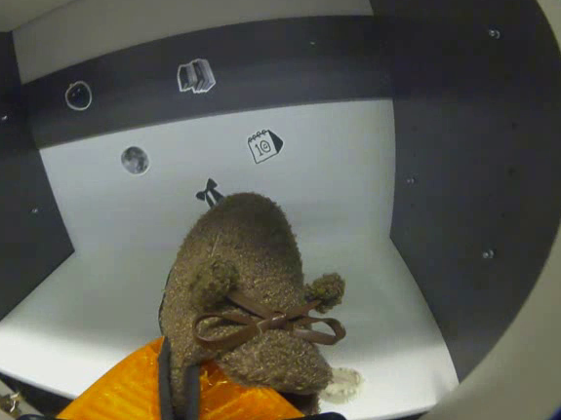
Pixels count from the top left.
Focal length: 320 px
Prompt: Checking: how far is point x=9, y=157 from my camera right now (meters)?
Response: 0.292 m, roughly.

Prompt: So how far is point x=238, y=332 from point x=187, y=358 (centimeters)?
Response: Close to 2.3 cm.

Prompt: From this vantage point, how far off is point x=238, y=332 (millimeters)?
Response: 109 mm.

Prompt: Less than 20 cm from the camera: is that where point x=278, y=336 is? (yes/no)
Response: yes

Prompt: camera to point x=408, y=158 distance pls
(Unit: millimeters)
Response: 338 mm.

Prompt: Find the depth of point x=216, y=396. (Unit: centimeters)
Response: Somewhere near 8.9 cm.

